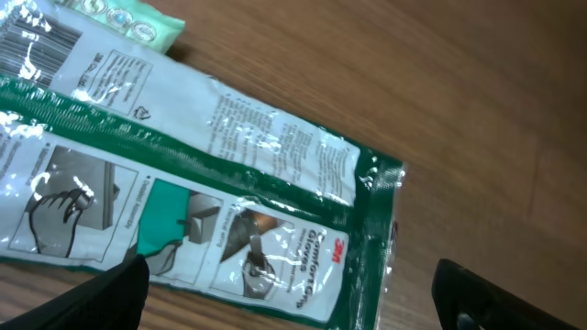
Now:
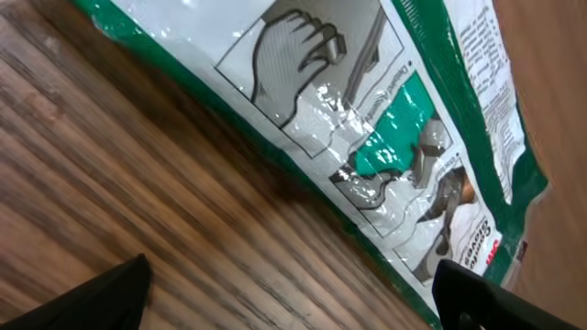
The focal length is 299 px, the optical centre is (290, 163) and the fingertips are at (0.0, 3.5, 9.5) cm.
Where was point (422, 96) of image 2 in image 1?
[172, 188]
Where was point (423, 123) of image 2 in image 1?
[185, 202]
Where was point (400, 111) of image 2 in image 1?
[157, 205]
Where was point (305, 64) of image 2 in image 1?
[67, 217]
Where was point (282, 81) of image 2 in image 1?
[57, 232]
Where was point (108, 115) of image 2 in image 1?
out of view
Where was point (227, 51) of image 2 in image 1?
[13, 236]
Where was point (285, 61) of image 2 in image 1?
[53, 223]
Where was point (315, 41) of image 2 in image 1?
[66, 204]
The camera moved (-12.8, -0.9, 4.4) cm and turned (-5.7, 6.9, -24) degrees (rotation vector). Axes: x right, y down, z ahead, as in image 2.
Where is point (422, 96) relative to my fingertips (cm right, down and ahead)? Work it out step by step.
In image 1: (172, 188)
Lens distortion: small
Corrected for the turn = (172, 188) rotated by (5.7, -6.9, 24) degrees = (135, 99)
Parallax in x = 135 - 422 = -287 px
Pixels from centre = 135 - 290 = -155 px
Depth = (focal length * move right - pixels from centre * move ahead) / parallax = (299 * (-12.8) - (-155) * 4.4) / (-287) = (-3827.2 - (-682)) / (-287) = -3145.2 / (-287) = 11.0 cm
Right of the camera = (x - centre x) * depth / focal length = (422 - 290) * 11.0 / 299 = 4.9 cm
Down from the camera = (y - centre y) * depth / focal length = (96 - 163) * 11.0 / 299 = -2.5 cm
Offset = (right, down, depth) - fingertips = (4.9, -2.5, 11.0) - (0.0, 3.5, 9.5) = (4.9, -6.0, 1.5) cm
Would closing now pinch that exact spot? no
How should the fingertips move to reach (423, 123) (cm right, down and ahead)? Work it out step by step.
In image 1: (185, 202)
Lens distortion: small
Corrected for the turn = (185, 202) rotated by (5.7, -6.9, 24) degrees = (143, 118)
Parallax in x = 143 - 423 = -280 px
Pixels from centre = 143 - 290 = -147 px
Depth = (focal length * move right - pixels from centre * move ahead) / parallax = (299 * (-12.8) - (-147) * 4.4) / (-280) = (-3827.2 - (-646.8)) / (-280) = -3180.4 / (-280) = 11.4 cm
Right of the camera = (x - centre x) * depth / focal length = (423 - 290) * 11.4 / 299 = 5.1 cm
Down from the camera = (y - centre y) * depth / focal length = (123 - 163) * 11.4 / 299 = -1.5 cm
Offset = (right, down, depth) - fingertips = (5.1, -1.5, 11.4) - (0.0, 3.5, 9.5) = (5.1, -5.0, 1.9) cm
Would closing now pinch that exact spot? no
